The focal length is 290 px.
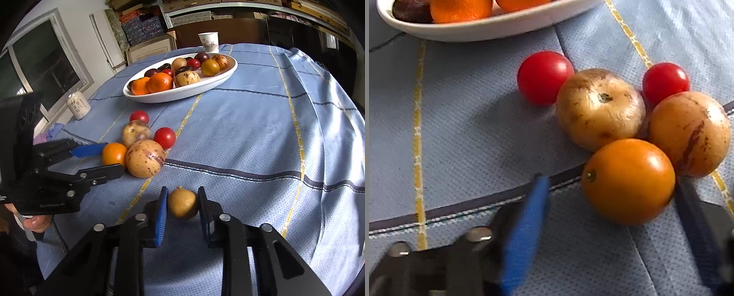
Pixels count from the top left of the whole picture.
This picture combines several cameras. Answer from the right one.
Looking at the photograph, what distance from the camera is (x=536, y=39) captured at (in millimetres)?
194

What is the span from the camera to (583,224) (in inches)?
5.16

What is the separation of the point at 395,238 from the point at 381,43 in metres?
0.179

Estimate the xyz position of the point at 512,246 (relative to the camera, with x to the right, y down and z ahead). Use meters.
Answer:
(-0.012, 0.029, 0.081)

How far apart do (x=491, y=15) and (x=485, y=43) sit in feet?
0.071

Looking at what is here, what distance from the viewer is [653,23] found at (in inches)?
7.65

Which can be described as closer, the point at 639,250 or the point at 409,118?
the point at 639,250

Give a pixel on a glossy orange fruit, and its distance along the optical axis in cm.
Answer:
(626, 180), 10.3 cm

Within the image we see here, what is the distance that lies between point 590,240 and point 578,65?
0.108 m

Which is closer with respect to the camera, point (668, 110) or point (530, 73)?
point (668, 110)

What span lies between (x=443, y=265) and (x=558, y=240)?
65mm

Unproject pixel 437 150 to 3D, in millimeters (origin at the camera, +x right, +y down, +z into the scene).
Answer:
(-69, 3, 161)

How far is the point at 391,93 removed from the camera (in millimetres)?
188

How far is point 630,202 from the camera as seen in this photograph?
10.4 cm

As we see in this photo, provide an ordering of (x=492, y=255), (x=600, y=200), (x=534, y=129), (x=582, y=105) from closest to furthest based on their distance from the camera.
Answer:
(x=492, y=255) < (x=600, y=200) < (x=582, y=105) < (x=534, y=129)

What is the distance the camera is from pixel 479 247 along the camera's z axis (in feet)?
0.255

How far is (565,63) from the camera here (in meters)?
0.151

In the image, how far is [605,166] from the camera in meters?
0.108
